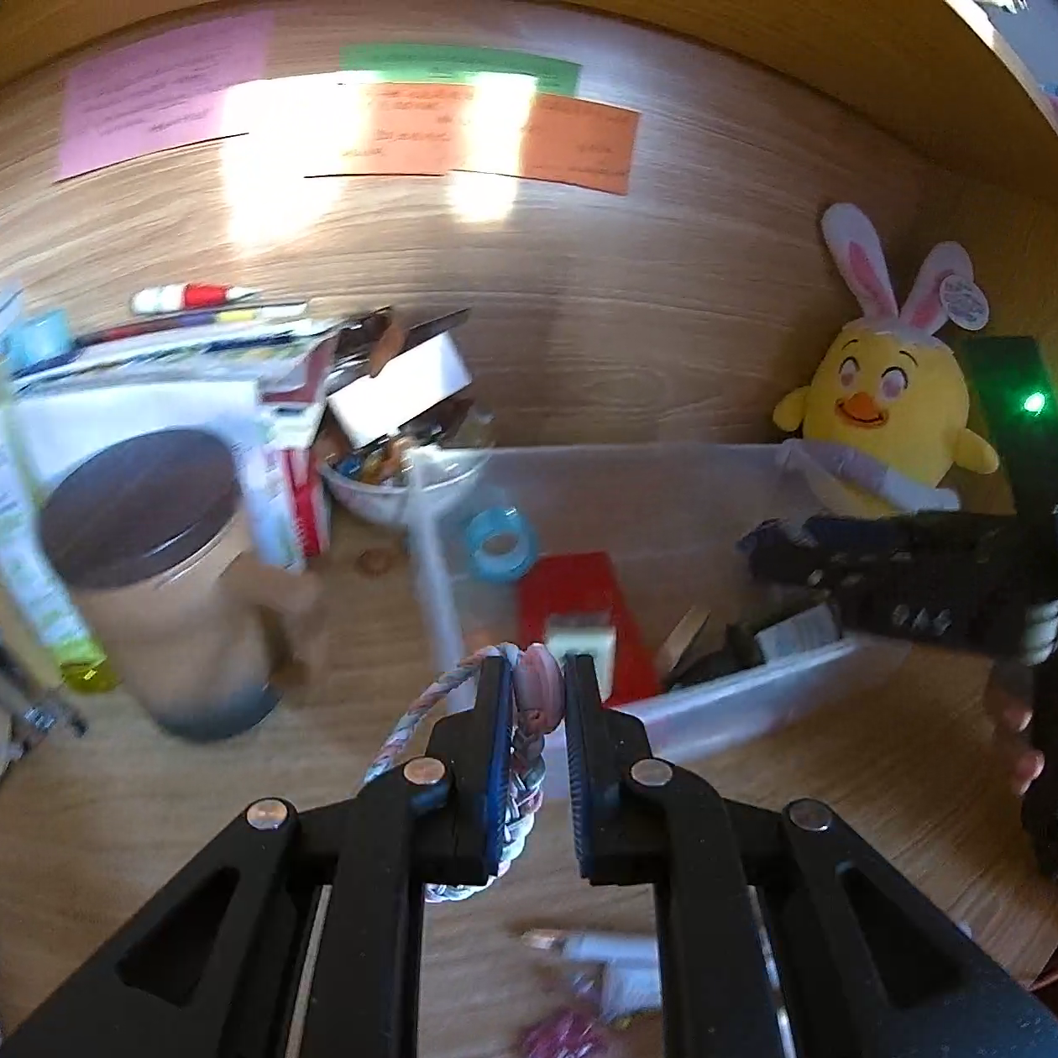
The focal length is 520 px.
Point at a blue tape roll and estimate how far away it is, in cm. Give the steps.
Location: (500, 566)
Edge pixels: (492, 507), (510, 581)
Apparent size = √((510 - 492)² + (581 - 507)²) = 76 px
True size ≈ 4.2 cm
Depth = focal length · true size / apparent size = 520 · 4.2 / 76 = 28.7 cm
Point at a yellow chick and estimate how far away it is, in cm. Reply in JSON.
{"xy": [887, 392], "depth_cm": 31.8}
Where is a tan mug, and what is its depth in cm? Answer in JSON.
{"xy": [146, 536], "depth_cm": 12.9}
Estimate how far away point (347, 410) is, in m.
0.255
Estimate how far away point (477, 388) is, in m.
0.354
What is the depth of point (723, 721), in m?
0.193
